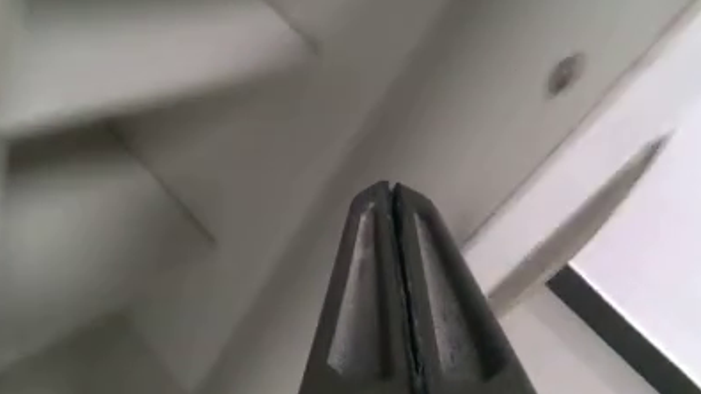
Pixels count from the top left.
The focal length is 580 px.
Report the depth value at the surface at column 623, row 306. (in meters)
1.153 meters.
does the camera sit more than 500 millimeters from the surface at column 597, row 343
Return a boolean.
True
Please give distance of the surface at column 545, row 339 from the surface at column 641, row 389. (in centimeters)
21.5 centimeters.
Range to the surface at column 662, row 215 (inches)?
41.9 inches.
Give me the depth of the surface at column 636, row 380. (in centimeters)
115.1 centimeters.
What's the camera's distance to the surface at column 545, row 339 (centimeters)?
115.7 centimeters.
